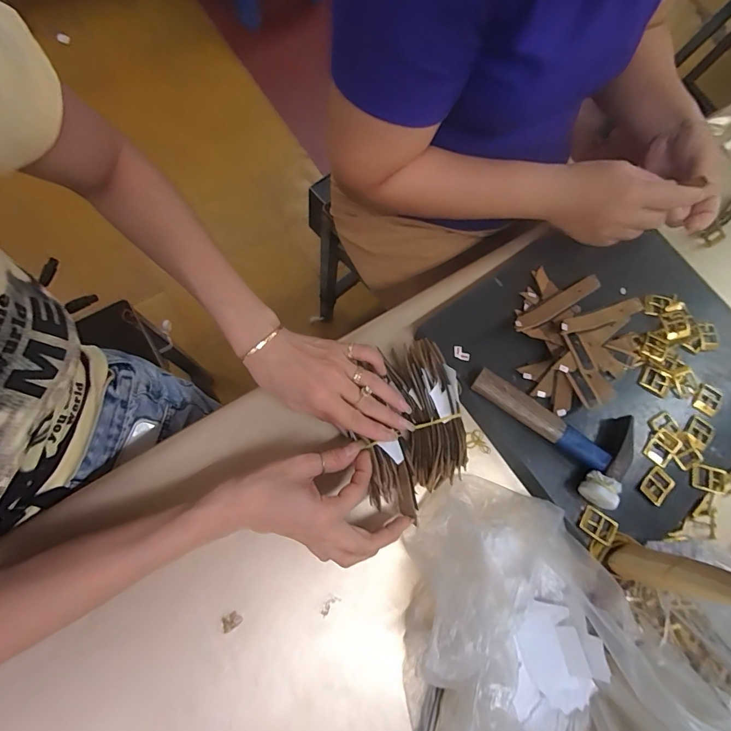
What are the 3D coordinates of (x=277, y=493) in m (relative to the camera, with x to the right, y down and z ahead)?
(-0.070, 0.101, 0.330)

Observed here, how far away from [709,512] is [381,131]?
19.20 inches

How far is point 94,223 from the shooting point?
44.62 inches

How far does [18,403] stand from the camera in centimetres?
24.3

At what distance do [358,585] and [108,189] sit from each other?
1.373 ft

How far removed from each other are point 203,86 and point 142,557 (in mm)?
1493

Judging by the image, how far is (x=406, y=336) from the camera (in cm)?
43.7

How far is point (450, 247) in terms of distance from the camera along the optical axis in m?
0.56

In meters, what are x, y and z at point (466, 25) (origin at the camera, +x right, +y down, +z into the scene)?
(0.075, -0.250, 0.306)

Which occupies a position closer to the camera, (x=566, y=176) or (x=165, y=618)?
(x=165, y=618)

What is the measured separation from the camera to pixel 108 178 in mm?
362

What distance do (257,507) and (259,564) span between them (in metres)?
0.09

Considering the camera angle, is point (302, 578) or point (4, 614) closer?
point (4, 614)

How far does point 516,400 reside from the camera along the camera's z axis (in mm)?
396

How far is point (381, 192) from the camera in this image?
452mm

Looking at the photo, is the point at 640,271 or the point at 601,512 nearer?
the point at 601,512

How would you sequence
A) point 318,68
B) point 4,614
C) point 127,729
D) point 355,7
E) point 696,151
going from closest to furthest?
point 4,614 < point 355,7 < point 127,729 < point 696,151 < point 318,68

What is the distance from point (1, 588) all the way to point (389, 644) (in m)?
0.30

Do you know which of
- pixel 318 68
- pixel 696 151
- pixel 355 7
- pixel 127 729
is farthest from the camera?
pixel 318 68

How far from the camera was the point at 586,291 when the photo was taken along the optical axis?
440mm

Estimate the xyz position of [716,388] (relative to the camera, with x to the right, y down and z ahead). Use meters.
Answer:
(0.366, 0.024, 0.433)

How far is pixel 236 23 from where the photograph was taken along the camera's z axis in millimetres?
1367

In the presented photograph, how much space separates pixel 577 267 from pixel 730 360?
189mm
